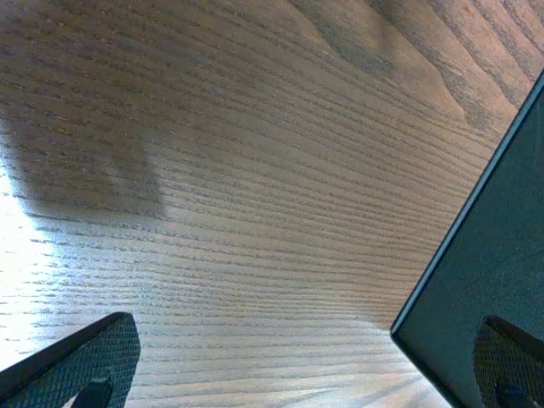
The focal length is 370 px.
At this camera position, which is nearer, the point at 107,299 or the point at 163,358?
the point at 107,299

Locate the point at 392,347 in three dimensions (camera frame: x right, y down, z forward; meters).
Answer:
(0.083, 0.098, 0.244)

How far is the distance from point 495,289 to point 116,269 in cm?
17.9

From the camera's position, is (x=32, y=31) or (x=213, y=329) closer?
(x=32, y=31)

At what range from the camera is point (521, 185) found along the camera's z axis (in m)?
0.180

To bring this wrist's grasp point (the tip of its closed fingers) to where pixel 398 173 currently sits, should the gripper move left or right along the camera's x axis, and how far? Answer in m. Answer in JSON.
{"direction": "right", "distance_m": 0.054}

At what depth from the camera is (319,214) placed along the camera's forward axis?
0.538 feet

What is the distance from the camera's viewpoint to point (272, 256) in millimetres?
164

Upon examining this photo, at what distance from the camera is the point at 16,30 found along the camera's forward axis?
0.317ft

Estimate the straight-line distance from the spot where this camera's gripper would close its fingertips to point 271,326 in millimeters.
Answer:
94

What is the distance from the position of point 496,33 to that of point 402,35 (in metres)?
0.056

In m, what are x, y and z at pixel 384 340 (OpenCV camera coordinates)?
(0.074, 0.090, 0.236)

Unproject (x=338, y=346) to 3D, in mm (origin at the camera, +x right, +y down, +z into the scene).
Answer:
(40, 85, 216)

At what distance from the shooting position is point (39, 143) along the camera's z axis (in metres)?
0.110

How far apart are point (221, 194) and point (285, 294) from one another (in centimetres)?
6.5

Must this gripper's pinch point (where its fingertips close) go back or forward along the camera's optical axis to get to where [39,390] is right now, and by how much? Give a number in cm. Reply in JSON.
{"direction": "back", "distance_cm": 2.9}

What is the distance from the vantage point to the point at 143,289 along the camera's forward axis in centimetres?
14.5

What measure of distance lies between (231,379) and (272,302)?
4.9cm

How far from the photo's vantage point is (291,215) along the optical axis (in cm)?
15.8

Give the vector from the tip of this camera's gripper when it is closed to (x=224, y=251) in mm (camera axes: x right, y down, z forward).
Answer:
(-26, -15, 57)

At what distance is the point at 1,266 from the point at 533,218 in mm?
220

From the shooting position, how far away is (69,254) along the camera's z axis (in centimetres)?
12.8

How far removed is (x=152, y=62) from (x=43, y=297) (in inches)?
3.42

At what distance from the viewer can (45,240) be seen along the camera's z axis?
0.402ft

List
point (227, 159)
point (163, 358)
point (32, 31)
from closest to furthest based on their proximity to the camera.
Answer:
point (32, 31)
point (227, 159)
point (163, 358)

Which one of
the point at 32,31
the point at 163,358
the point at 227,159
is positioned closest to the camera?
the point at 32,31

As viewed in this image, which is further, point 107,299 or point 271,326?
point 271,326
